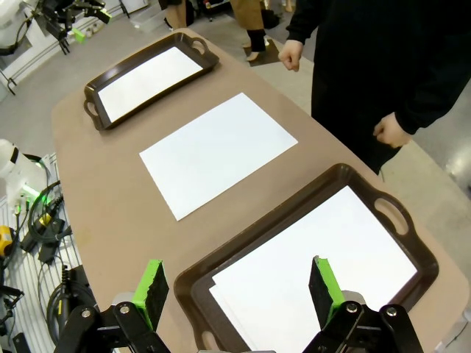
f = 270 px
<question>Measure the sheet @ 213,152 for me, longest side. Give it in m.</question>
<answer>0.293</answer>
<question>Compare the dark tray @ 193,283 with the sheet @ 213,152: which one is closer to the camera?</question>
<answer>dark tray</answer>
